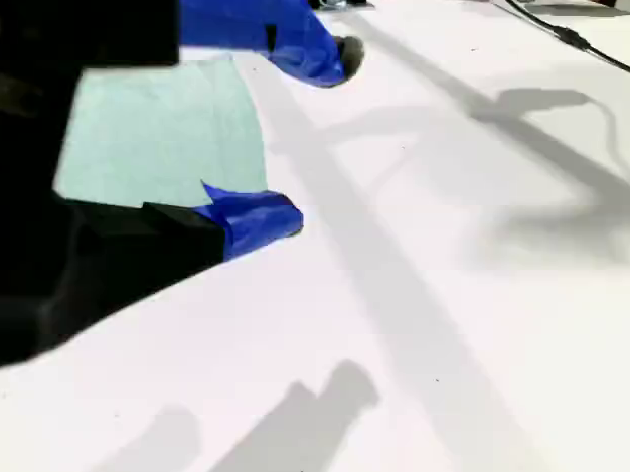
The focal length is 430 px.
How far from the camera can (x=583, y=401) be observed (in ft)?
0.416

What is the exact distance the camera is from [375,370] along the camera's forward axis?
5.44 inches

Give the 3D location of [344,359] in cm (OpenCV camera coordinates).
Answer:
(1.0, 4.4, 14.2)

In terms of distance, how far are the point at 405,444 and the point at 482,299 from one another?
0.209 ft

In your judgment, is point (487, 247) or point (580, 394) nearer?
point (580, 394)

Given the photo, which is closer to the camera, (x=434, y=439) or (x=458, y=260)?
(x=434, y=439)

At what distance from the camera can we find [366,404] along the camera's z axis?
0.130 metres

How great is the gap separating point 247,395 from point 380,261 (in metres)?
0.075

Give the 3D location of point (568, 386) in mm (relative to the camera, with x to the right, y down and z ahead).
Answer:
(76, 50, 130)

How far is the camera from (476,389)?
5.17 inches

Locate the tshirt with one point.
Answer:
(160, 137)

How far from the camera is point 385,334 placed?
0.148m

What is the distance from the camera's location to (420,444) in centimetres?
12.1

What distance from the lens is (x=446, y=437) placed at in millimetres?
122

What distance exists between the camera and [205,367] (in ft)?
0.473

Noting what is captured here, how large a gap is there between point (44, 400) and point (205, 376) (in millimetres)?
47

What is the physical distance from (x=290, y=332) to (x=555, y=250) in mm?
113
